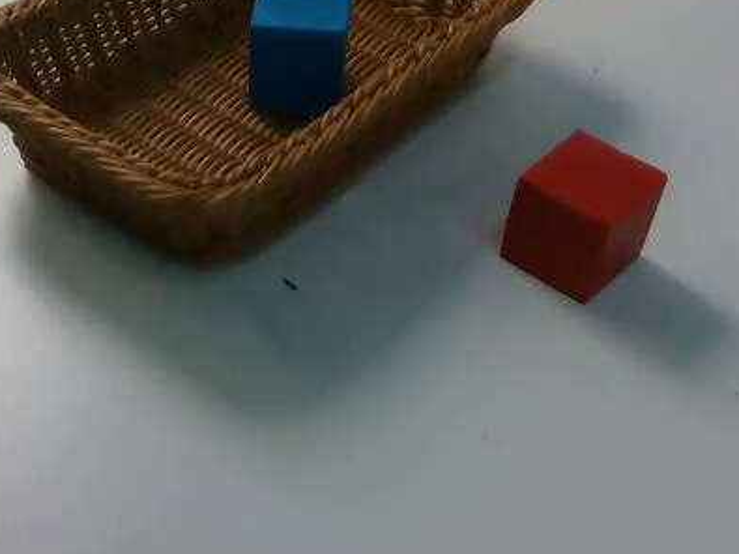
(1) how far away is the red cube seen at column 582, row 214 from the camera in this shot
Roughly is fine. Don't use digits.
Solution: fifty-one centimetres
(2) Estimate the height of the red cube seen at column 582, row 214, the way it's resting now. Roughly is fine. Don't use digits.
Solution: five centimetres
